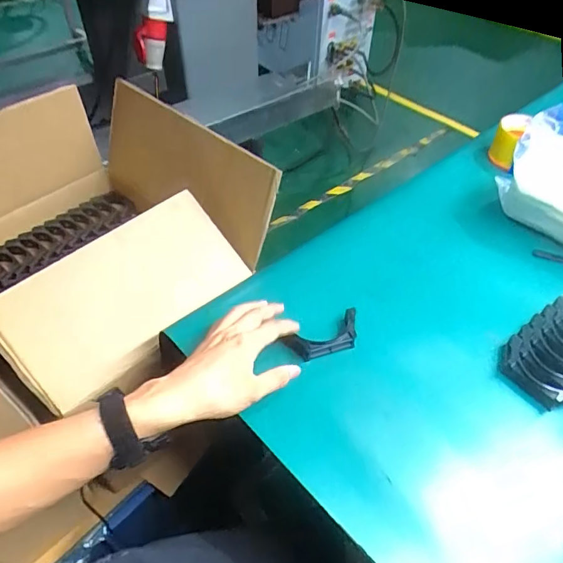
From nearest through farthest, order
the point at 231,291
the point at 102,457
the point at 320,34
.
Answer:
1. the point at 102,457
2. the point at 231,291
3. the point at 320,34

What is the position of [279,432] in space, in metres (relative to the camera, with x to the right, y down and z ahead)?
(-0.002, 0.150, 0.470)

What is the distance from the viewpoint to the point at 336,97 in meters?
1.66

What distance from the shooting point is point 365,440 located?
0.47 metres

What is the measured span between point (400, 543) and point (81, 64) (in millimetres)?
2324

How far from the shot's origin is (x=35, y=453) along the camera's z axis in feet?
1.22

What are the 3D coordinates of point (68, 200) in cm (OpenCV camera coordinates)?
(-35.8, -13.5, 79.4)

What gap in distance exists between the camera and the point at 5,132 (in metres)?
0.64

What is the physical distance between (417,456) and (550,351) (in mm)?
199

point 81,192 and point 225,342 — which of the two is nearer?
point 225,342

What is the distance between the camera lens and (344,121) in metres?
2.05

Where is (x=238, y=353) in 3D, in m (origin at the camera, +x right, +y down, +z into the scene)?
(-0.040, 0.068, 0.446)

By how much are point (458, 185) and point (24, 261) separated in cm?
71.2

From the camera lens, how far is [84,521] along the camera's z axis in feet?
2.26

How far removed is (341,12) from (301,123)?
977mm

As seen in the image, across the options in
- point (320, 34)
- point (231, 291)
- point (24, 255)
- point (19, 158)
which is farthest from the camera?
point (320, 34)

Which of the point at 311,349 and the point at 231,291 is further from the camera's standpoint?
the point at 231,291

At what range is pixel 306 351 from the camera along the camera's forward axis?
518 mm

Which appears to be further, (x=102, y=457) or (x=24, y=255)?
(x=24, y=255)

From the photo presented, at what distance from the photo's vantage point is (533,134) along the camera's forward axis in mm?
637

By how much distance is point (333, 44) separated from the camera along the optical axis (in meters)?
2.47

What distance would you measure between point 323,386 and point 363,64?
2295 mm
